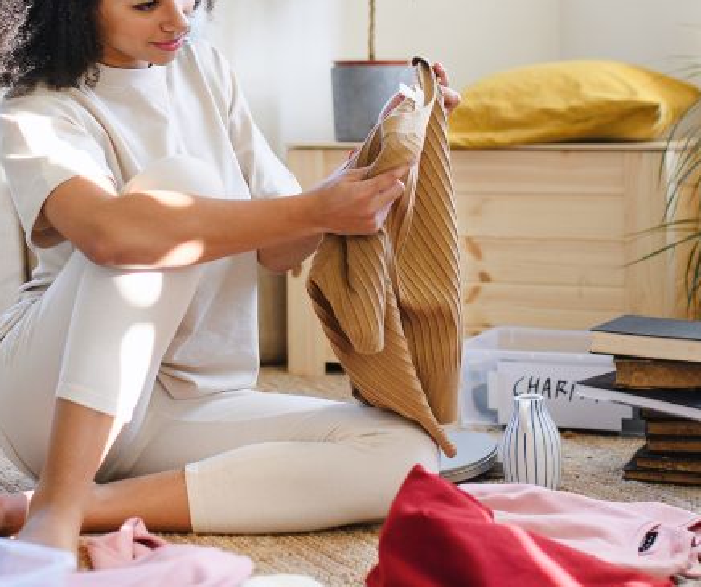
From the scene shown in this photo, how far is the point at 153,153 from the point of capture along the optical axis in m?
2.12

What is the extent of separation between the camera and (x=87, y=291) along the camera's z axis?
6.21ft

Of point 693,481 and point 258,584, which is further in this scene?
point 693,481

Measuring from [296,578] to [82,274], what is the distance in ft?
1.53

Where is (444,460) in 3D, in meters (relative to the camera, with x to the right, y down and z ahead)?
(0.13, 0.24, 2.31)

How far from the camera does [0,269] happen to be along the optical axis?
3347 millimetres

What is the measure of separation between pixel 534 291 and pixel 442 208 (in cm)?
116

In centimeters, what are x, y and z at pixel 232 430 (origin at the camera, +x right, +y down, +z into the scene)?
(-16, 18, 211)

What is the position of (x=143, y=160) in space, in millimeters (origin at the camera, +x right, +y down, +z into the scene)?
(-277, -179, 2099)

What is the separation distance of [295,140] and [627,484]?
1497 millimetres

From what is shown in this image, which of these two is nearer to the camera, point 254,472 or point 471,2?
point 254,472

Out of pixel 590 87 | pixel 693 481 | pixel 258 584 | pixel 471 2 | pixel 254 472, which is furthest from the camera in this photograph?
pixel 471 2

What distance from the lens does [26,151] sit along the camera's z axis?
1945mm

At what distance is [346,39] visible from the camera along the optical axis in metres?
3.70

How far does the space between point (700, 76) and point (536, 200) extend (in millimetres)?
571

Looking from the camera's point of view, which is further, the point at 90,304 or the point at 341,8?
the point at 341,8

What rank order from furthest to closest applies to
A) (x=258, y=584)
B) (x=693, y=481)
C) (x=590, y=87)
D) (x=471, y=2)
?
(x=471, y=2)
(x=590, y=87)
(x=693, y=481)
(x=258, y=584)

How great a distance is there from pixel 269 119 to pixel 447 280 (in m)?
1.62

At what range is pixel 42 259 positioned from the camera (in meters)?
2.16

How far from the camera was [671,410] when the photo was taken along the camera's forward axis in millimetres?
2423

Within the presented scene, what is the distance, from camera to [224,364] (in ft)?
7.12

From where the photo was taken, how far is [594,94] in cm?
318

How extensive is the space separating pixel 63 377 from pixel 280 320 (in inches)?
68.8
